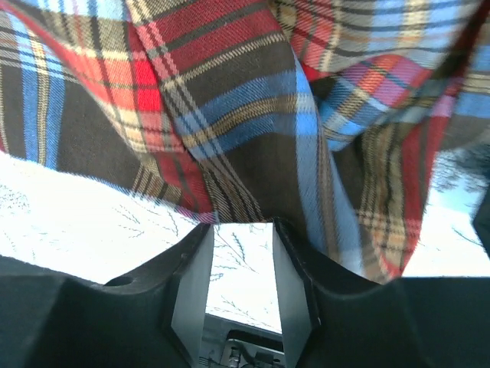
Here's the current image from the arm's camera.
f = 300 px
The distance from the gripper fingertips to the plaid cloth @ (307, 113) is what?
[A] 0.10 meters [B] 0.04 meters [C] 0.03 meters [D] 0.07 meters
D

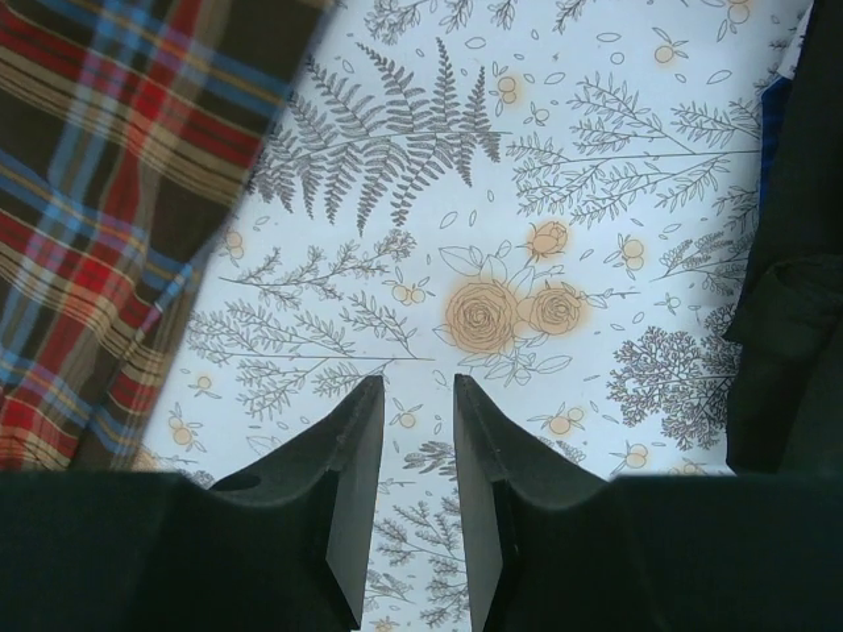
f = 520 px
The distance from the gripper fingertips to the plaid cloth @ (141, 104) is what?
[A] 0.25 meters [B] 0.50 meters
A

